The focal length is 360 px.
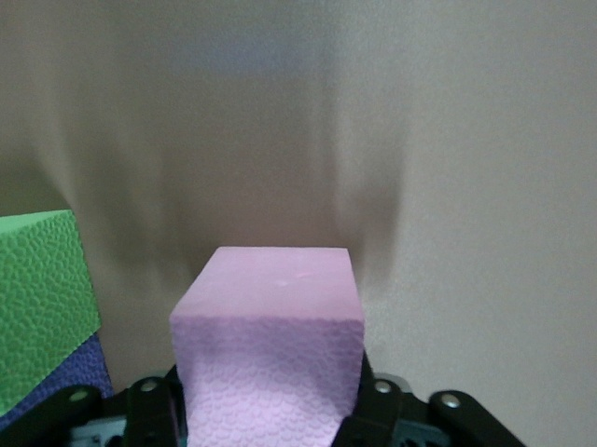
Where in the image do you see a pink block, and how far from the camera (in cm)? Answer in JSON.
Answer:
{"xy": [271, 345], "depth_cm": 11.4}

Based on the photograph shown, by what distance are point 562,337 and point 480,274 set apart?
5.6 centimetres

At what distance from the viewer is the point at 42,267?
14.5 centimetres

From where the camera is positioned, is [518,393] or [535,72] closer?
[535,72]

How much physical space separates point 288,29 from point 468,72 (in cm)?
7.3

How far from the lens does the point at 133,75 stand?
147 mm

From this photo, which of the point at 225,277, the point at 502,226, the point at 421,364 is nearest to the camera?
the point at 225,277

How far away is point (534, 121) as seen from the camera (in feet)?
0.484

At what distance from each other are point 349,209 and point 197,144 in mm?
71

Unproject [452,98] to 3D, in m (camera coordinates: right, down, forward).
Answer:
(0.061, -0.053, 0.146)

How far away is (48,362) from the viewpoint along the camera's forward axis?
0.146m

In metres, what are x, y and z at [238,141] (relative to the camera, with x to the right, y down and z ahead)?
(-0.027, -0.037, 0.153)

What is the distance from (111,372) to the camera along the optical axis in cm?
18.9

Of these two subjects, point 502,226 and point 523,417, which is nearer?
point 502,226

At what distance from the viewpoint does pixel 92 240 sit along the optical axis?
0.168 m

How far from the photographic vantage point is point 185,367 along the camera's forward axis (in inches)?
4.63

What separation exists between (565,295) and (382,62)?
13.7 centimetres

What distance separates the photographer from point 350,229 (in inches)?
6.41
